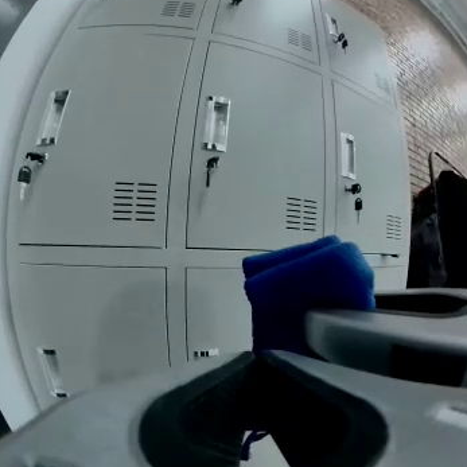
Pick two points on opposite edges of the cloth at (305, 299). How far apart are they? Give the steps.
Real size ≈ 7.5 cm
Edges: (252, 314), (373, 282)
Size in the image = √((373 - 252)² + (314 - 282)²) = 125 px
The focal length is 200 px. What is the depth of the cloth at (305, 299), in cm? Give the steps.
Depth = focal length × real size / size in the image = 200 × 7.5 / 125 = 12.0 cm
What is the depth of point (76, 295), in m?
0.257
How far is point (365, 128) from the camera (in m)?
0.424
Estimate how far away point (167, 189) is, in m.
0.296
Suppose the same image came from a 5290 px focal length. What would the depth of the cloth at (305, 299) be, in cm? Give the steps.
Depth = focal length × real size / size in the image = 5290 × 7.5 / 125 = 317.4 cm
